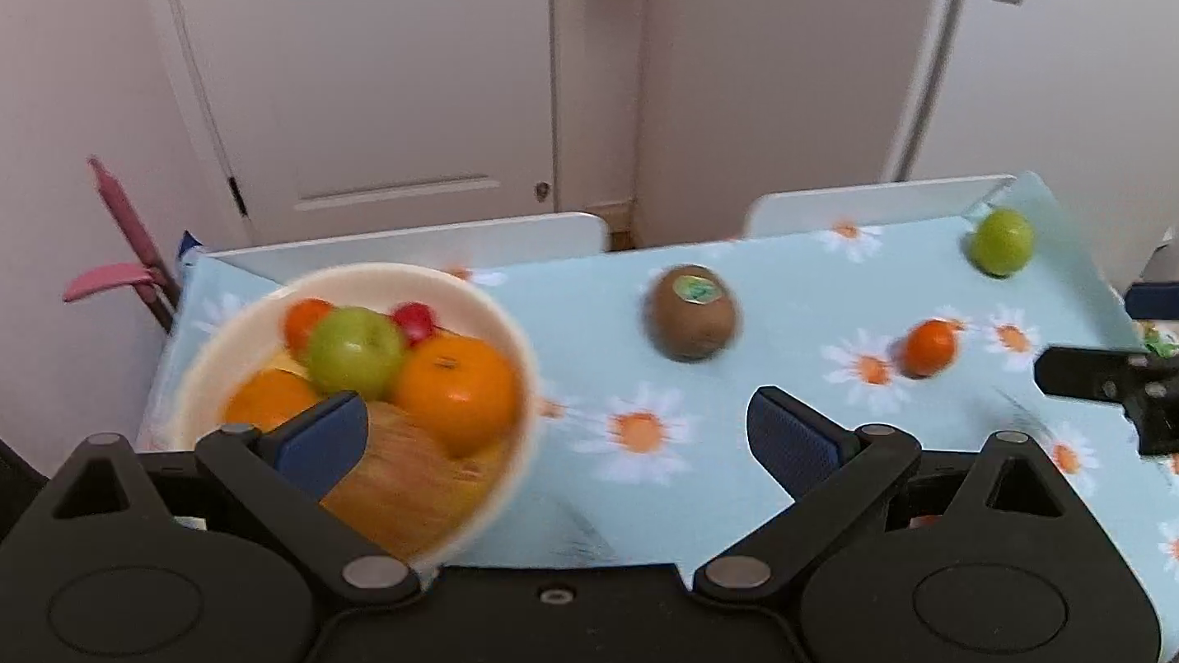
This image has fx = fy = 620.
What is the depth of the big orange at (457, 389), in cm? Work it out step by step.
Actual size ≈ 6.2 cm
Opposite edges: (414, 348), (506, 434)
Size in the image = √((506 - 414)² + (434 - 348)²) = 126 px
Distance from the camera = focal length × actual size / size in the image = 620 × 6.2 / 126 = 30.5 cm
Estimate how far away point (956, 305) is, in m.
0.38
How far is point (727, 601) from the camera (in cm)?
5.6
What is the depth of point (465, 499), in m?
0.28
